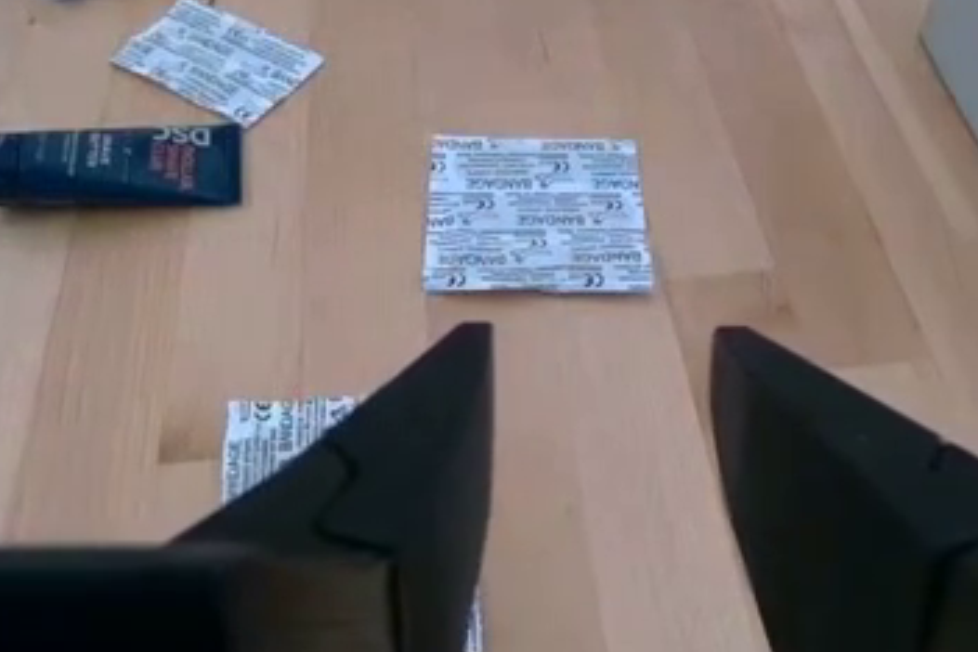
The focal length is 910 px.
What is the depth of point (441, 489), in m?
0.07
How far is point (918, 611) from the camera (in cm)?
6.2
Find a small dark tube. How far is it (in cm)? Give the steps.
Position in the image: (137, 165)
Edge pixels: (104, 129), (104, 204)
Apparent size = 204 - 129 = 75 px
Actual size: about 3.2 cm
Depth = focal length * actual size / apparent size = 910 * 3.2 / 75 = 38.8 cm
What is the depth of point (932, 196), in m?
0.39
